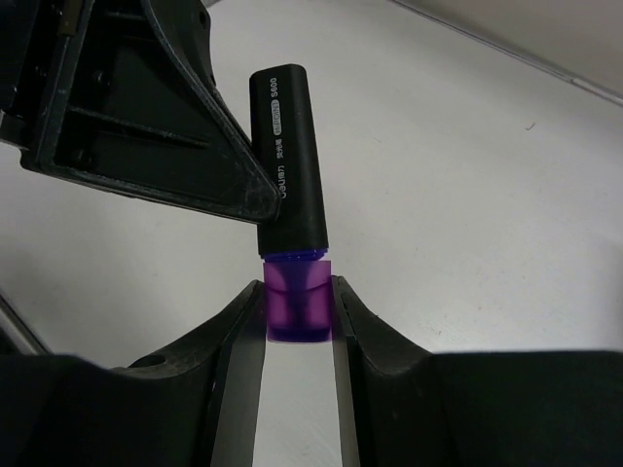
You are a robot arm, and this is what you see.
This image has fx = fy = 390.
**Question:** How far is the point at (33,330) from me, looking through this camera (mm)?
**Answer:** 374 mm

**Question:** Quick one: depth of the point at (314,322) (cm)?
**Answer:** 13.8 cm

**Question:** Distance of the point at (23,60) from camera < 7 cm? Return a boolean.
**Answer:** False

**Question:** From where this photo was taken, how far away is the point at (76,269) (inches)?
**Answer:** 16.0 in

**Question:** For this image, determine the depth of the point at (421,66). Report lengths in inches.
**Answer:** 22.3 in

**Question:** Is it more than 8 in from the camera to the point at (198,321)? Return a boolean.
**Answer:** True

